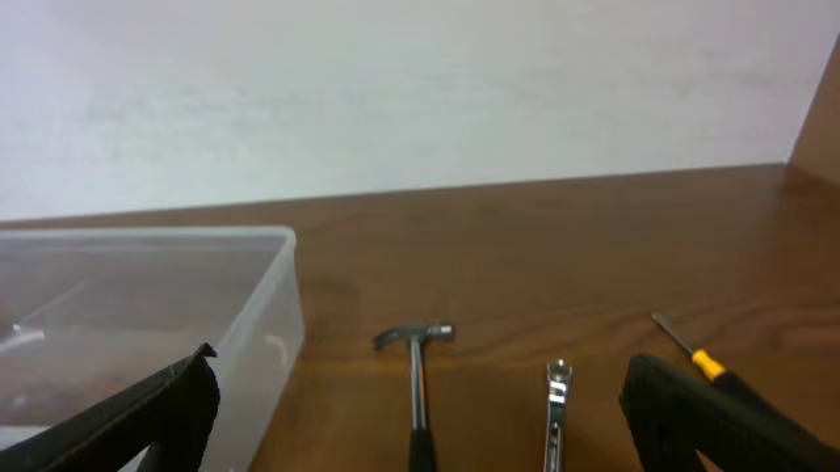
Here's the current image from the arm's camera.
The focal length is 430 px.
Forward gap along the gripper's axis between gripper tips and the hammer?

225mm.

